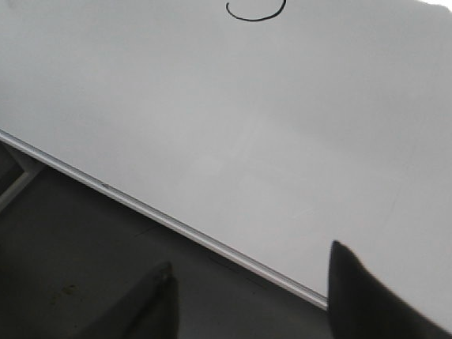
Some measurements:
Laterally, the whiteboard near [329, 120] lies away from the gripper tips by 7.8 cm to the right.
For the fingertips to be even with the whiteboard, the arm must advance 29.3 cm.
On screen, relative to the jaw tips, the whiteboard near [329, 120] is higher.
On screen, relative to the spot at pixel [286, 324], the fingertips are higher.
